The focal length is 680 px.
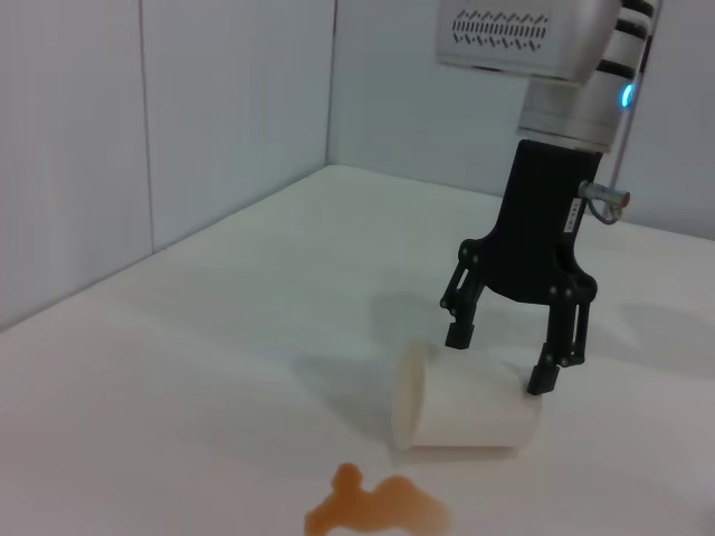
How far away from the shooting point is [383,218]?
0.820 meters

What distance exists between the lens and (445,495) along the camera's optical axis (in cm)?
41.3

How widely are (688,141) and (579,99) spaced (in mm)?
543

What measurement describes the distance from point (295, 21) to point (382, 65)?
148mm

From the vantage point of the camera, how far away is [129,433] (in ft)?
1.436

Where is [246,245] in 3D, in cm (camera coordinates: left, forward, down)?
(10.9, 71.4, -2.7)

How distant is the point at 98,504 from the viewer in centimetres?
38.4

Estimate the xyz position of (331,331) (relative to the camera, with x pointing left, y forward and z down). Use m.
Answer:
(0.016, 0.573, 0.051)

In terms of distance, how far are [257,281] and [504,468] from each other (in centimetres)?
29.8

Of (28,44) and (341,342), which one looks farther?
(341,342)

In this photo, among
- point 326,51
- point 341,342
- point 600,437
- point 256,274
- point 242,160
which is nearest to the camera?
point 600,437

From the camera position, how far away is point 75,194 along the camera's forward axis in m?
0.559

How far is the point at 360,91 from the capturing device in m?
0.933

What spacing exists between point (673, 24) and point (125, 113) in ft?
1.994

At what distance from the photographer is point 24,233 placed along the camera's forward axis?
1.713 ft

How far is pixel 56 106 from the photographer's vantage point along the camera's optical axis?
51.9 cm

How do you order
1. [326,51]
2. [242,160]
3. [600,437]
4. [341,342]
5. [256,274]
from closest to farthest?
[600,437] → [341,342] → [256,274] → [242,160] → [326,51]

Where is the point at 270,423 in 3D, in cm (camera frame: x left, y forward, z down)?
(5.3, 45.8, 10.3)

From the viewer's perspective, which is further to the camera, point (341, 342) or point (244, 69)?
point (244, 69)

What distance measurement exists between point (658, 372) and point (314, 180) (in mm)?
512

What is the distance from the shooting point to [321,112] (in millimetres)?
930

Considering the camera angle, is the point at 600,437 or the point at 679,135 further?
the point at 679,135

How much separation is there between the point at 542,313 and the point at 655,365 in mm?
107
